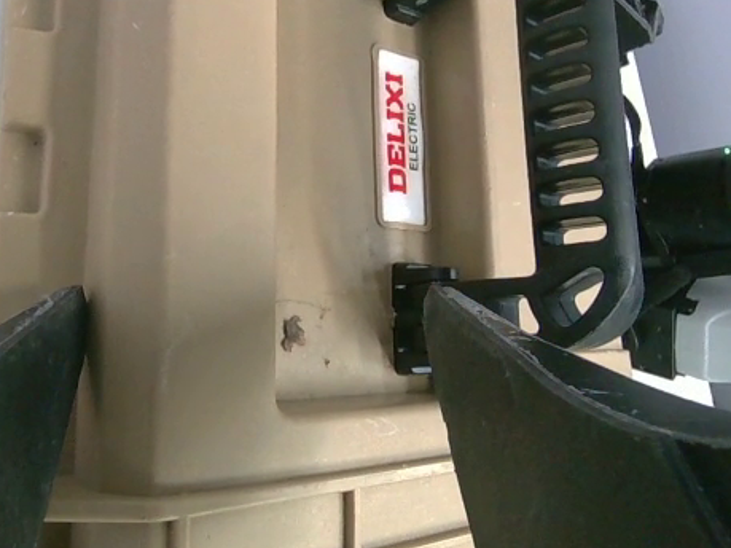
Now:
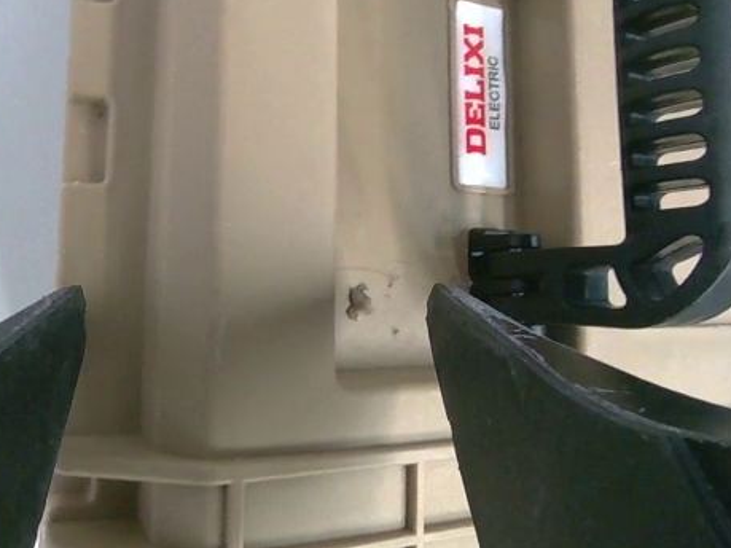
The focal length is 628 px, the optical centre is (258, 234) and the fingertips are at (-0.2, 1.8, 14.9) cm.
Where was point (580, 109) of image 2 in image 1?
[490, 153]
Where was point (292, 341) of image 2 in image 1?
[236, 370]
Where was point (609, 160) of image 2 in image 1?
[517, 199]
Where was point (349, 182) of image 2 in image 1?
[283, 216]
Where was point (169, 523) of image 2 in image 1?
out of view
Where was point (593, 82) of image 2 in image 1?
[501, 129]
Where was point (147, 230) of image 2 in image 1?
[84, 260]
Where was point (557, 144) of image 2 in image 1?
[470, 185]
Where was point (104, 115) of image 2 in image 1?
[40, 144]
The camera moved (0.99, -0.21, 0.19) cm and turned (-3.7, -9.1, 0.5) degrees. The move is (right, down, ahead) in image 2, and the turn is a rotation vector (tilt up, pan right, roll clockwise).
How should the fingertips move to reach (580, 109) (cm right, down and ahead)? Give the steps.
Match in image 1: (490, 153)
Lens distortion: small, but the parallax is too slight for a reliable depth
Depth by eye ~ 18.0 cm
Right of the camera ~ 9.4 cm
Down from the camera ~ -3.7 cm
From the fingertips = (right, down, depth) - fingertips = (9.4, -3.7, 18.0) - (-0.2, 1.8, 14.9) = (9.6, -5.5, 3.1) cm
Would the fingertips close on that exact spot? no
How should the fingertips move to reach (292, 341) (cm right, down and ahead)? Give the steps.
Match in image 1: (236, 370)
Lens distortion: small
Corrected for the turn = (236, 370) rotated by (3.7, 9.1, -0.5) degrees = (337, 329)
Parallax in x = 337 - 292 = 45 px
Pixels from centre = 337 - 258 = 79 px
Depth = (focal length * move right - pixels from centre * move ahead) / parallax = (628 * 0.99 - 79 * 0.19) / 45 = (621.72 - 15.01) / 45 = 606.71 / 45 = 13.5 cm
Right of the camera = (x - centre x) * depth / focal length = (292 - 258) * 13.5 / 628 = 0.7 cm
Down from the camera = (y - centre y) * depth / focal length = (341 - 234) * 13.5 / 628 = 2.3 cm
From the fingertips = (right, down, depth) - fingertips = (0.7, 2.3, 13.5) - (-0.2, 1.8, 14.9) = (0.9, 0.5, -1.4) cm
Would the fingertips close on that exact spot? yes
